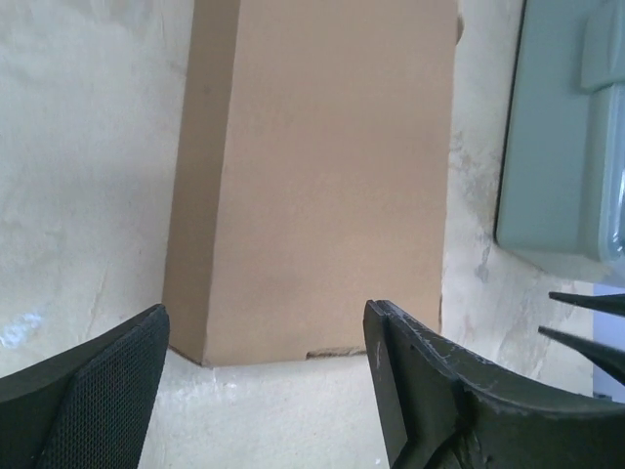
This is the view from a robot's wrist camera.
Along the camera's viewing axis, point (553, 393) is 0.07 meters out.
Looking through the camera, point (276, 114) is about 0.21 meters away.
In the real scene, point (243, 29) and point (420, 278) are separated by 0.19 meters, point to point.
Relative to the camera, point (130, 23) sits at a depth of 0.23 meters.
Of point (49, 325) and point (495, 88), the lower depth value goes to point (49, 325).
